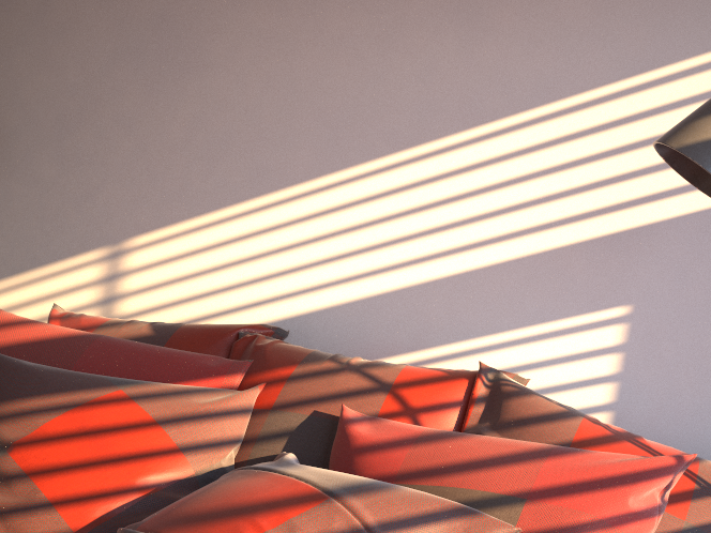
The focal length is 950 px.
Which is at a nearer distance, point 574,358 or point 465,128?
point 574,358

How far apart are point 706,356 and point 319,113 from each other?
1219mm

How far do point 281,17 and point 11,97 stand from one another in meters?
1.05

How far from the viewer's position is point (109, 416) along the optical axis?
200 centimetres

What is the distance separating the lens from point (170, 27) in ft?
9.65

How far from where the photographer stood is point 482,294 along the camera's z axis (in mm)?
2393

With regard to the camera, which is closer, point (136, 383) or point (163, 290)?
point (136, 383)

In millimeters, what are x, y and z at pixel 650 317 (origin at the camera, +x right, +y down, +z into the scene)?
(690, 119, 2196)

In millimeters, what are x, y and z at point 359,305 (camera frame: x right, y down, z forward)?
(10, 106, 2553)

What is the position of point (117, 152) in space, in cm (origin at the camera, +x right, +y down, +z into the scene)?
(-74, -35, 299)

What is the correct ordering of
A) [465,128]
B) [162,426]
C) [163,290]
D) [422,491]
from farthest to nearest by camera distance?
[163,290]
[465,128]
[162,426]
[422,491]

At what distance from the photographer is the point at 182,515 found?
159cm

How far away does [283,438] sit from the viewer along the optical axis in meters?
2.11

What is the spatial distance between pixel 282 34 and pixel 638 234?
1171mm

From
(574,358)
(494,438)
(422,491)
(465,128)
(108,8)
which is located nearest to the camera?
(422,491)

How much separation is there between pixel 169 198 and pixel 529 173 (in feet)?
3.65

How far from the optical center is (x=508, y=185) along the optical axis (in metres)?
2.39

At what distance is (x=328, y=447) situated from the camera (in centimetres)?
206

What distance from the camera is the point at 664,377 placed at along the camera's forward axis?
2167 mm

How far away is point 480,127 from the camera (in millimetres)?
2444

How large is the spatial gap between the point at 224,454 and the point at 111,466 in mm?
243

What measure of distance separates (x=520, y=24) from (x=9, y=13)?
179 cm

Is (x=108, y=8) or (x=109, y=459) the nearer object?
(x=109, y=459)
